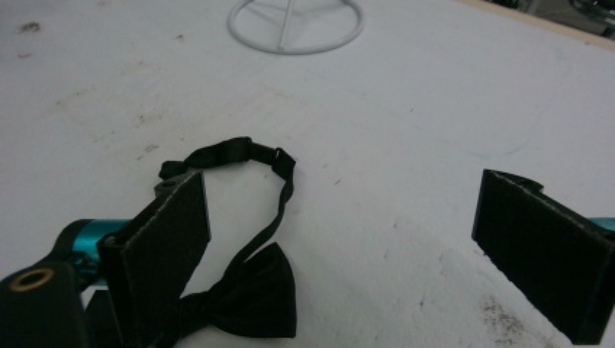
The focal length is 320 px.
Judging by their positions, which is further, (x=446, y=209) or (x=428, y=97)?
(x=428, y=97)

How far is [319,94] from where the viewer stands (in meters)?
0.25

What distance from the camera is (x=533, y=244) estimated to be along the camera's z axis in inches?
2.98

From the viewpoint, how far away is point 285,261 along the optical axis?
0.15 m

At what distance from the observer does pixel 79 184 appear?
193mm

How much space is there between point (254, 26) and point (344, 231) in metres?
0.24

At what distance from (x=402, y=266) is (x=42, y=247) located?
0.625ft

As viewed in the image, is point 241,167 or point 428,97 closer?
point 241,167

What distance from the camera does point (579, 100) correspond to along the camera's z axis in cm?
24.0

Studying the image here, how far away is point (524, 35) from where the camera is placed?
299 mm

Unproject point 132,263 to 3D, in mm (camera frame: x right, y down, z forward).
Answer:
(-34, 17, 61)

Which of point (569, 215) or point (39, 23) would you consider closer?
point (569, 215)

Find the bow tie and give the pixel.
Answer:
(247,297)

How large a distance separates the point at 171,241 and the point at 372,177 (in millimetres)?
142

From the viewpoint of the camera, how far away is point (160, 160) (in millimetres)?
205

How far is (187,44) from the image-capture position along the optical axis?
29.3 cm

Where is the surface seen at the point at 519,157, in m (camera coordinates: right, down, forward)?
(0.140, -0.011, 0.206)

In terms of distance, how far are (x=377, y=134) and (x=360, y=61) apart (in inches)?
3.50
